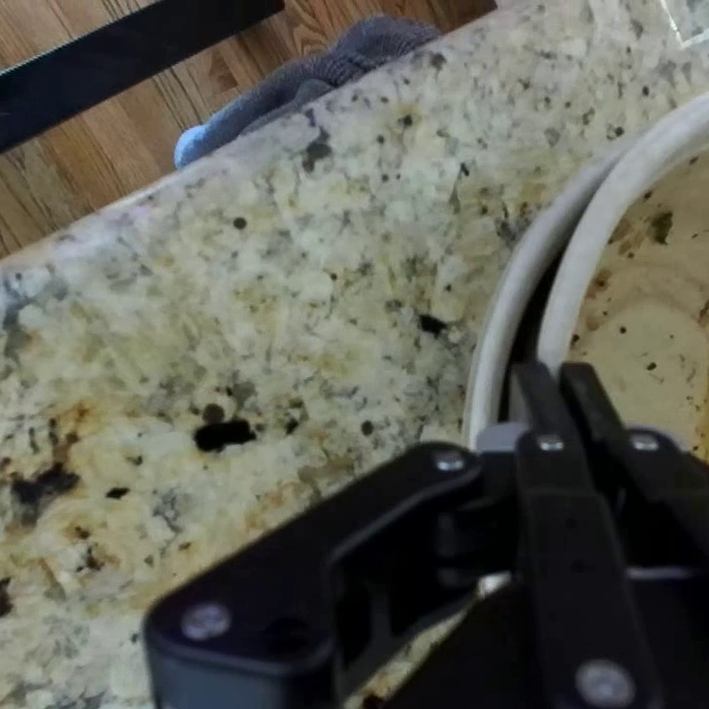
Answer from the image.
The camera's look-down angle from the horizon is 71 deg.
